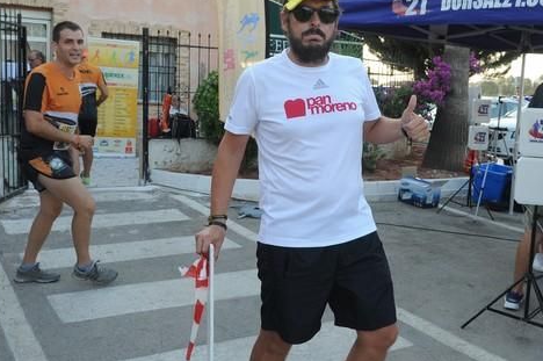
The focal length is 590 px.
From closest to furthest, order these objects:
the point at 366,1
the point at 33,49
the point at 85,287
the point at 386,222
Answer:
the point at 85,287 < the point at 366,1 < the point at 386,222 < the point at 33,49

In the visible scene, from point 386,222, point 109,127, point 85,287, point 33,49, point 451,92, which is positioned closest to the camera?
point 85,287

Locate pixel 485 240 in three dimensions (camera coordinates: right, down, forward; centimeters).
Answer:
(238, 67, 642)

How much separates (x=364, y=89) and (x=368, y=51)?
12272mm

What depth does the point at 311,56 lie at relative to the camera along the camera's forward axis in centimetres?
236

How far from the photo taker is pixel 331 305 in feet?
8.11

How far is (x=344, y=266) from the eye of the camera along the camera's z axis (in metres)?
2.35

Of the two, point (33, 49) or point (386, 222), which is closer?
point (386, 222)

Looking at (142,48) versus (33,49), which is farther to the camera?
(33,49)

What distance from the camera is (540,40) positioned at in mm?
7365

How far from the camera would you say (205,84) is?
9031 mm

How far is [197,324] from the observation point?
2.64 m

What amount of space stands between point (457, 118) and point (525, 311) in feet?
21.4

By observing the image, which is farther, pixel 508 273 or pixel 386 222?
pixel 386 222

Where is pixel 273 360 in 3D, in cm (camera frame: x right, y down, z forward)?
(1, 72, 241)

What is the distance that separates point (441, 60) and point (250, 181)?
4.31m

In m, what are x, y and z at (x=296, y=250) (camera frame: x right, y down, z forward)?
(0.10, 0.27, 2.29)

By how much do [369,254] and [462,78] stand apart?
8426 mm

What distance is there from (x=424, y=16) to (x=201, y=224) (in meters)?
3.28

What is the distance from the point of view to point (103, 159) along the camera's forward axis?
27.7 ft

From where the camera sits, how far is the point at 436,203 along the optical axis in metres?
7.94

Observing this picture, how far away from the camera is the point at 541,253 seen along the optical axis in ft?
18.0

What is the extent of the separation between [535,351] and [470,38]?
4.84 m
